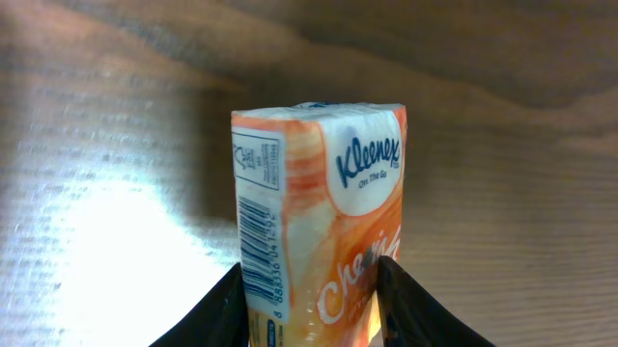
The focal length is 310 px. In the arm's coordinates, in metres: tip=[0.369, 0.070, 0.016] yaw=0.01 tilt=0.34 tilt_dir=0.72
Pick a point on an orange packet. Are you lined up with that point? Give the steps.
Orange packet: at (319, 152)
Where the gripper would land: (305, 287)
Offset right in the image ≈ -0.003 m
Offset up in the image ≈ 0.044 m
Image right, in the arm's axes = (cos(yaw), sin(yaw)) = (cos(0.01), sin(0.01)) = (1.000, 0.010)
Image up, in the arm's axes = (-sin(yaw), cos(yaw)) = (-0.010, 1.000)
Move = offset right × image right + offset up × image up = -0.003 × (1.000, 0.010) + 0.044 × (-0.010, 1.000) = (-0.003, 0.044) m
Goal = tip + move = (0.369, 0.070) + (-0.003, 0.044) = (0.366, 0.114) m
Distance to move = √((-0.003)² + 0.044²) = 0.044 m
Lined up (within 0.02 m)? 0.044 ≥ 0.02, so no
